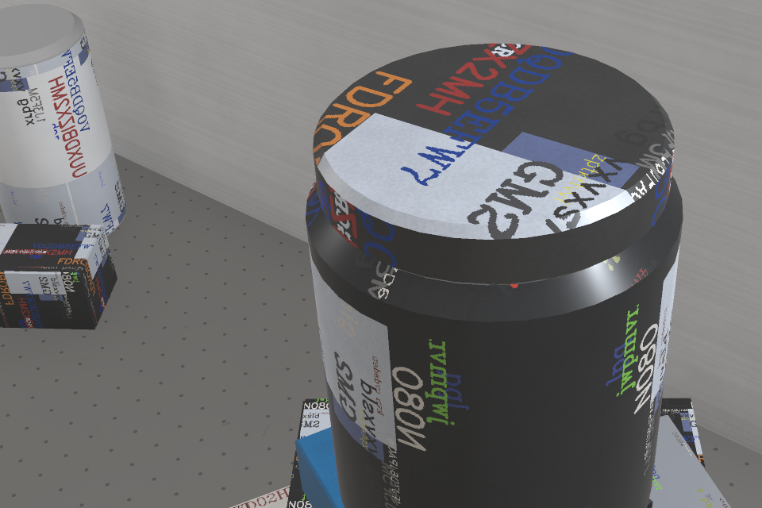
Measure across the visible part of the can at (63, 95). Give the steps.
Real size ≈ 11.3 cm
Edges: (63, 8), (63, 224)
Size in the image = 224 - 8 = 216 px
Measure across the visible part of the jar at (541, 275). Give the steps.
Real size ≈ 8.0 cm
Edges: (313, 275), (675, 275)
Size in the image = 675 - 313 = 362 px
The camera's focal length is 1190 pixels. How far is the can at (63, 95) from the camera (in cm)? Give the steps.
Depth = focal length * real size / size in the image = 1190 * 11.3 / 216 = 62.3 cm
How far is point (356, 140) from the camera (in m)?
0.26
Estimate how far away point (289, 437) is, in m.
0.53
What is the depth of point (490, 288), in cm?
23.8
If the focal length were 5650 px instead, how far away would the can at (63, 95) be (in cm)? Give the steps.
Depth = focal length * real size / size in the image = 5650 * 11.3 / 216 = 295.6 cm
